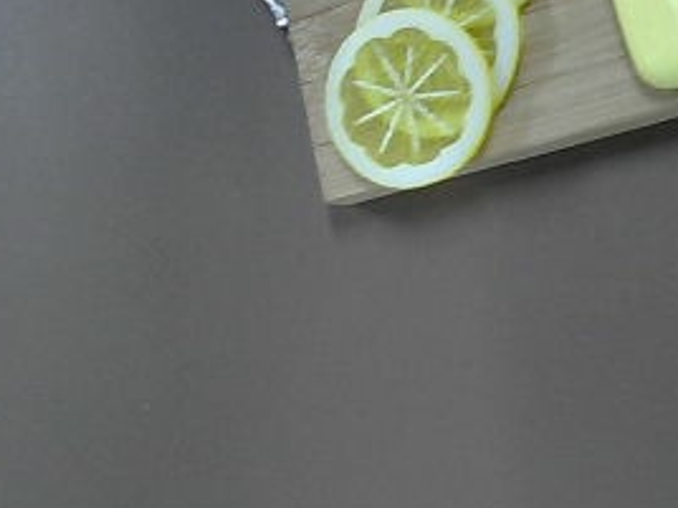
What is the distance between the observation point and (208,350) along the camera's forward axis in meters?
0.443

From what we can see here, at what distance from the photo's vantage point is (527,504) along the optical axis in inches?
15.19

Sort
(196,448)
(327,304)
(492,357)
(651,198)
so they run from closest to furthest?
1. (651,198)
2. (492,357)
3. (327,304)
4. (196,448)

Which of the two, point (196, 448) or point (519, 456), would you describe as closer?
point (519, 456)

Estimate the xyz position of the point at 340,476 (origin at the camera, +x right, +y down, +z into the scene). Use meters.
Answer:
(0.001, 0.080, 0.418)

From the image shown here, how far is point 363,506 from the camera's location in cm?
41.4

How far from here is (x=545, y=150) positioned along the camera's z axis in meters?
0.373

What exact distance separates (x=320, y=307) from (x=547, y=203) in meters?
0.092

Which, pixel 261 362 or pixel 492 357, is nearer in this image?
pixel 492 357

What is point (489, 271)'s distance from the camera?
391mm

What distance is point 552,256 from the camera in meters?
0.380

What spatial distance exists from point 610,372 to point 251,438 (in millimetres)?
138

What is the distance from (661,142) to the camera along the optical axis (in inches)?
14.32

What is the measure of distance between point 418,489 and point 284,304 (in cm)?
8.2

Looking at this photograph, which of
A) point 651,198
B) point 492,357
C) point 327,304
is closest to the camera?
point 651,198

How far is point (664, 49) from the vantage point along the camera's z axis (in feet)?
1.111

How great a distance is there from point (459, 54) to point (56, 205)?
19.1 cm

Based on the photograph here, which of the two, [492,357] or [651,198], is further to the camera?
[492,357]

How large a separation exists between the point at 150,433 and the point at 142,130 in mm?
118

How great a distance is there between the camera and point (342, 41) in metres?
0.397

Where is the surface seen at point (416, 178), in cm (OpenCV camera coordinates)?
(2.5, -2.5, 37.8)

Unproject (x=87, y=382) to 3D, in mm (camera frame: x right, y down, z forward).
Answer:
(-100, 51, 469)

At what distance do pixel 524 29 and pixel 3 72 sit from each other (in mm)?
230
